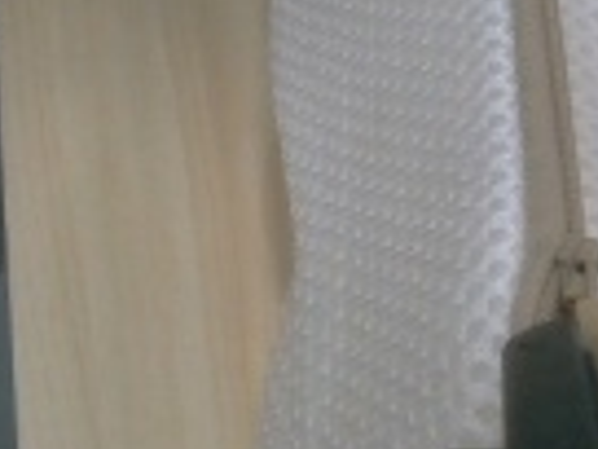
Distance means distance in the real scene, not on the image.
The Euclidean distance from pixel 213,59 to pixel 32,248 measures 6.6 centimeters.
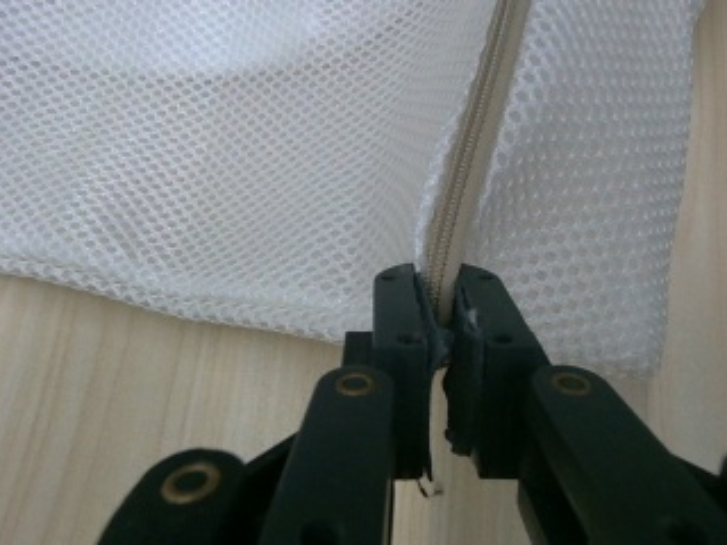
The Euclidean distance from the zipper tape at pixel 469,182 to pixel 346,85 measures 10.9 centimeters.
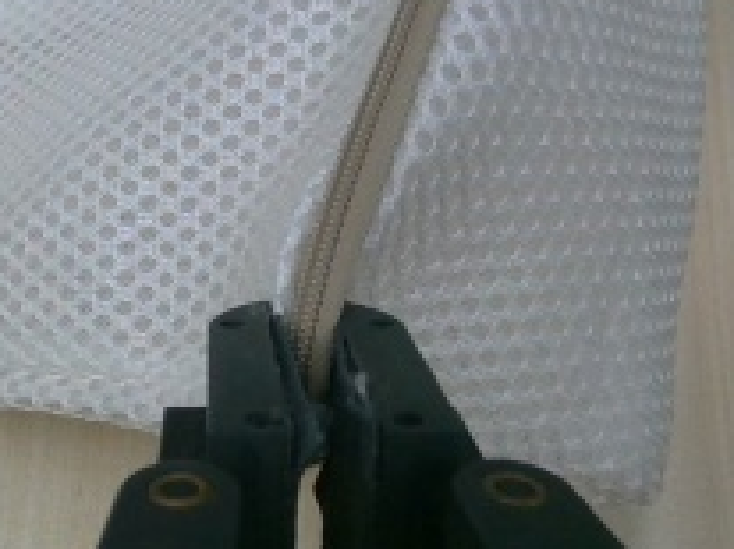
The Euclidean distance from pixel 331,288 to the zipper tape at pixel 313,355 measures 0.9 centimeters.
